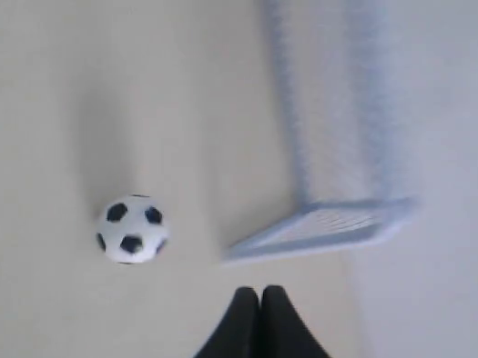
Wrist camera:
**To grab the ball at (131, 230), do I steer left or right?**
Left.

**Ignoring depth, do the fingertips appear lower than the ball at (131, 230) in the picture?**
Yes.

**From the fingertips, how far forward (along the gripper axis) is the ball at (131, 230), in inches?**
Approximately 4.8 inches.

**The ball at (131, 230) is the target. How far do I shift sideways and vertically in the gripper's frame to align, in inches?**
Left 2.8 inches, then down 1.1 inches.

